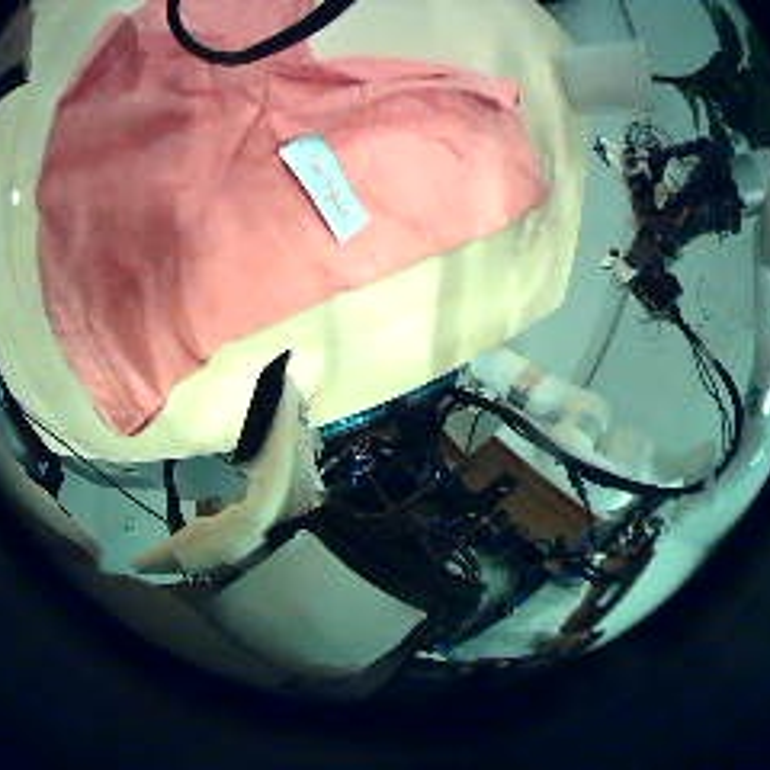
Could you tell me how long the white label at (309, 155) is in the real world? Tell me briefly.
Best guess, 9.2 centimeters.

